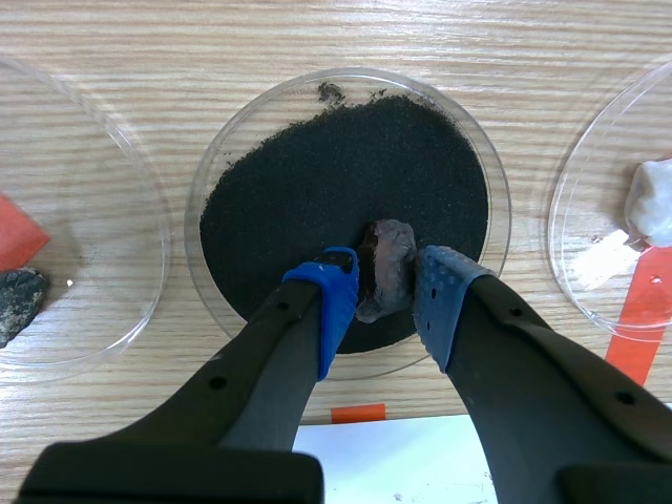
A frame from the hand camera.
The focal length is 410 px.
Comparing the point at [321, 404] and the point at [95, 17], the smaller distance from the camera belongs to the point at [95, 17].
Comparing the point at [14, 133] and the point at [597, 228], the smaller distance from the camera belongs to the point at [14, 133].
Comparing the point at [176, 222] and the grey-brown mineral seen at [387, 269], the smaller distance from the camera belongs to the point at [176, 222].
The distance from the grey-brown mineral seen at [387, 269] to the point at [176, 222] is 6.8 cm.
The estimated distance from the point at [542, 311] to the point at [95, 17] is 15.5 cm.
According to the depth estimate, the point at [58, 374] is 13.3 cm from the camera.
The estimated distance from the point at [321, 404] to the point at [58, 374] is 8.8 cm.
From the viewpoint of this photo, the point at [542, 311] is 14.1 cm away.
